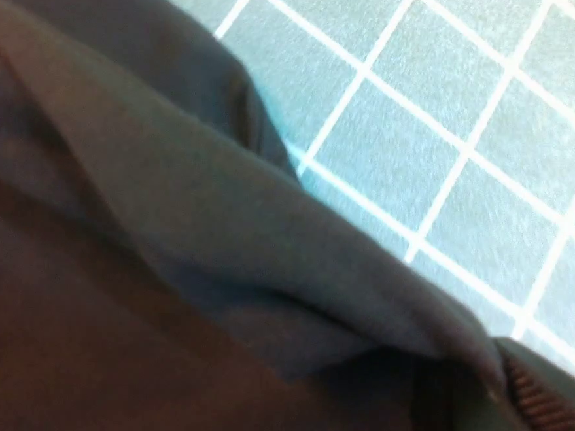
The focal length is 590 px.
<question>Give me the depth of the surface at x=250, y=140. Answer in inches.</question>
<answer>7.6 in or so.</answer>
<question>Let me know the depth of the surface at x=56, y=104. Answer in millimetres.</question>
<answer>The surface at x=56, y=104 sits about 170 mm away.</answer>
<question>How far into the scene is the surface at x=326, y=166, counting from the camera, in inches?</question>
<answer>Close to 8.0 in.</answer>
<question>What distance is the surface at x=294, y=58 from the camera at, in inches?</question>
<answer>The camera is 8.1 in from the surface at x=294, y=58.</answer>
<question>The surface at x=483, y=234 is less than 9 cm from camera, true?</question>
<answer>no</answer>
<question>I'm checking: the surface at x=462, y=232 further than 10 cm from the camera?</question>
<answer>yes</answer>
